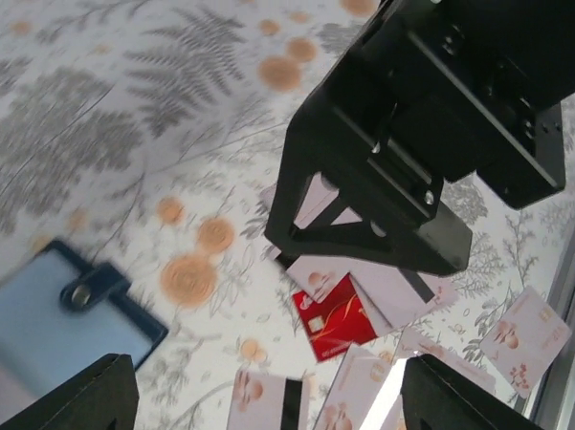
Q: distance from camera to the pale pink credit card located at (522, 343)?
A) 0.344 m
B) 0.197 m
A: A)
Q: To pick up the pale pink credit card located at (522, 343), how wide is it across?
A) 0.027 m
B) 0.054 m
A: B)
